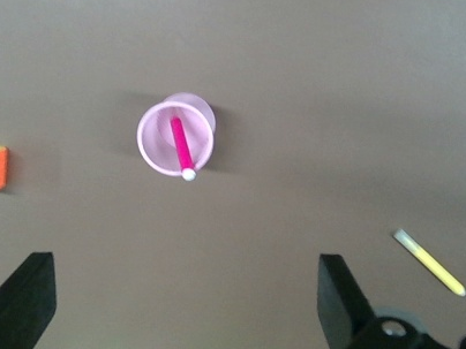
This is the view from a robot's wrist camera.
Euclidean distance to the pink cup from fingertips (centimetres): 42.8
the pink marker at column 180, row 138 left or right of hand: left
axial distance tip to the pink marker at column 180, row 138 (centimetres): 38.3
